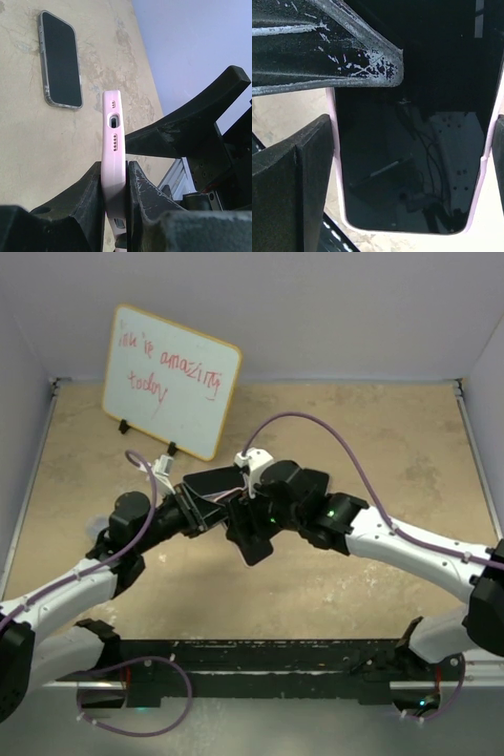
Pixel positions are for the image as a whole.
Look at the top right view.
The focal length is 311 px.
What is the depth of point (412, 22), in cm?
11.5
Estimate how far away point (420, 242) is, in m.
0.31
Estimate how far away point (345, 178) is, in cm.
15.1
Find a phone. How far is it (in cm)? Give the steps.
Location: (423, 92)
Endpoints: (331, 101), (497, 109)
Apparent span = sqrt((497 - 331)**2 + (109 - 101)**2) = 166 px
True span ~ 7.1 cm
Distance from the camera = focal length * true span / apparent span = 311 * 7.1 / 166 = 13.3 cm
